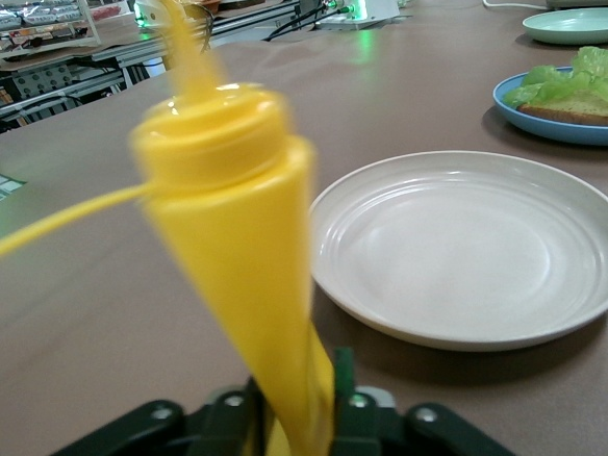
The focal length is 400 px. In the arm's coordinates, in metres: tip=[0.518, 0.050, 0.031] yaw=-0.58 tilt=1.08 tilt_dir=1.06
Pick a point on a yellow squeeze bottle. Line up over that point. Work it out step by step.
Yellow squeeze bottle: pixel (223, 160)
Where the gripper would land: (322, 417)
Gap right in the picture ~ 0.004 m
Gap up in the picture ~ -0.030 m (measured in the arm's xy plane; from this camera angle, the point appears above the landing spot)
Picture right, in the arm's axes = (cos(yaw), sin(yaw)) = (cos(-0.58), sin(-0.58)) = (0.836, -0.548)
Picture up, in the arm's axes = (-sin(yaw), cos(yaw)) = (0.548, 0.836)
Move = gap right * picture right + gap up * picture up = 0.004 * (0.836, -0.548) + (-0.030) * (0.548, 0.836) = (-0.013, -0.027) m
Goal = tip + move = (0.518, 0.050) + (-0.013, -0.027) = (0.505, 0.023) m
Length of the move = sqrt((-0.013)**2 + (-0.027)**2) = 0.030 m
Lined up before moving (within 0.02 m)? 0.030 >= 0.02, so no
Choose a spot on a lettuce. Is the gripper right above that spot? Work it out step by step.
Lettuce: pixel (600, 72)
Where the gripper would land: (322, 417)
Gap right in the picture ~ 0.283 m
Gap up in the picture ~ 0.313 m
Picture right, in the arm's axes = (cos(yaw), sin(yaw)) = (cos(-0.58), sin(-0.58)) = (0.836, -0.548)
Picture up, in the arm's axes = (-sin(yaw), cos(yaw)) = (0.548, 0.836)
Move = gap right * picture right + gap up * picture up = 0.283 * (0.836, -0.548) + 0.313 * (0.548, 0.836) = (0.408, 0.107) m
Goal = tip + move = (0.518, 0.050) + (0.408, 0.107) = (0.926, 0.157) m
Length of the move = sqrt(0.408**2 + 0.107**2) = 0.422 m
Lined up (within 0.02 m)? 0.422 >= 0.02, so no
